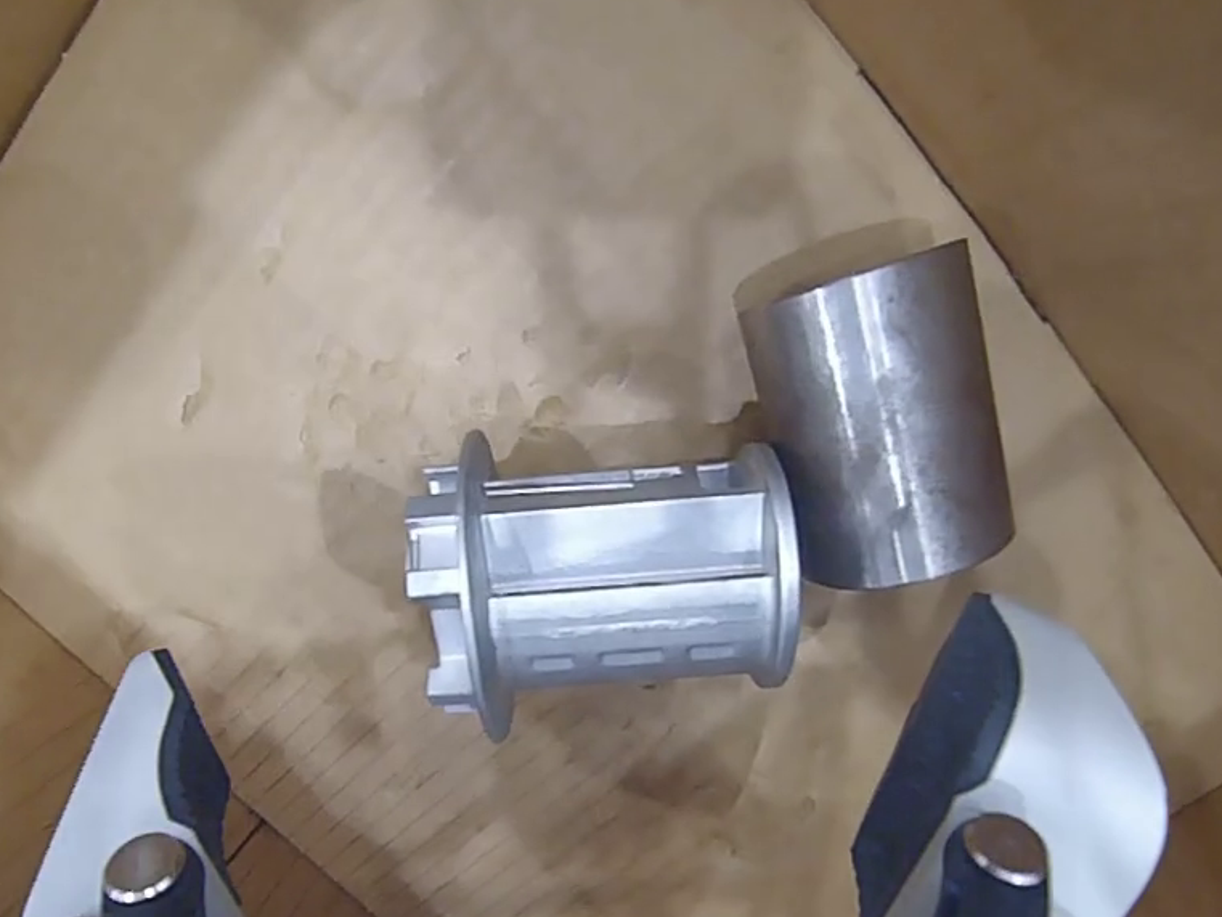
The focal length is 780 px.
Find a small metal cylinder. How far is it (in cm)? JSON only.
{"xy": [869, 370], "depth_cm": 12.9}
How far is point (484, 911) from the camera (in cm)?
20.7
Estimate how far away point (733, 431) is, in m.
0.17
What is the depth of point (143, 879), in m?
0.08
